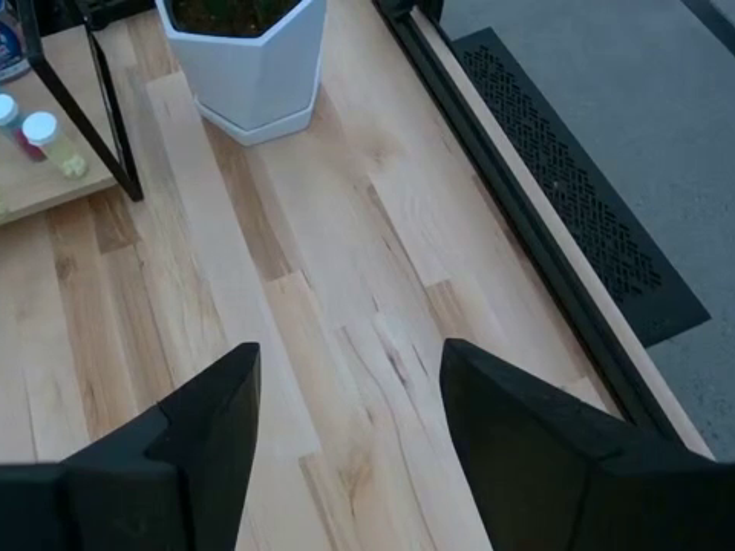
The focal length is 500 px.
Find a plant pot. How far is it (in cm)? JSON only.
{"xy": [245, 55], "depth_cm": 37.6}
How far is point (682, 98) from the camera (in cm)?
149.1
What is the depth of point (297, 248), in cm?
45.3
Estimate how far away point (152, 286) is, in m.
0.448
